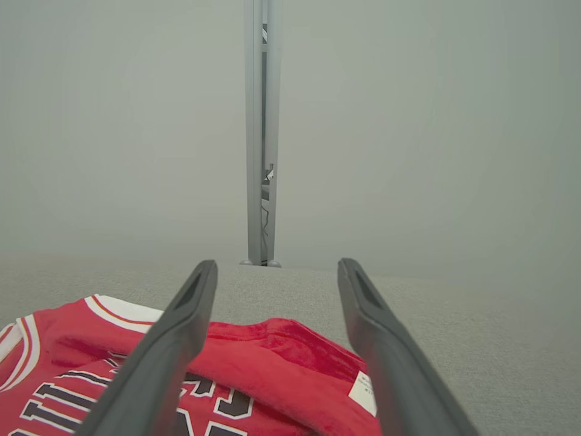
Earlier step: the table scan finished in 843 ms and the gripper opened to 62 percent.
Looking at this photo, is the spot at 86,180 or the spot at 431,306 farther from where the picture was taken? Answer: I'd go with the spot at 86,180.
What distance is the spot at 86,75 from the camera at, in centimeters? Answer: Somewhere near 68.0 cm.
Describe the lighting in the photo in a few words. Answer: Dim, flat and even
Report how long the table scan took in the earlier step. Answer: 843 ms
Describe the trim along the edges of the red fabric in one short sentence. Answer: The edges have white bands with thin dark and red stripes.
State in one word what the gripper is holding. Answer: Nothing
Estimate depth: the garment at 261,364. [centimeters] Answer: That's 23.5 cm.
